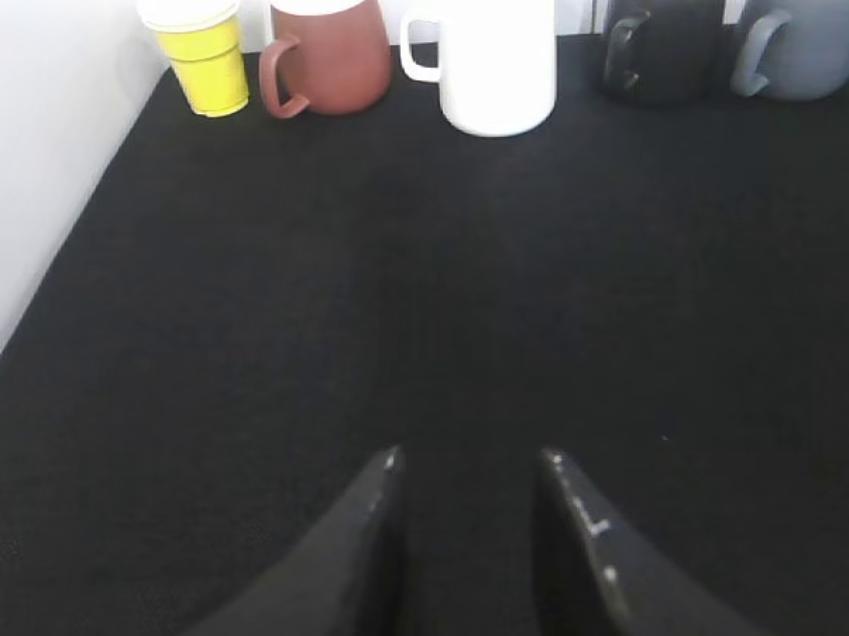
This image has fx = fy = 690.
### Locate a white cup with one point.
(494,62)

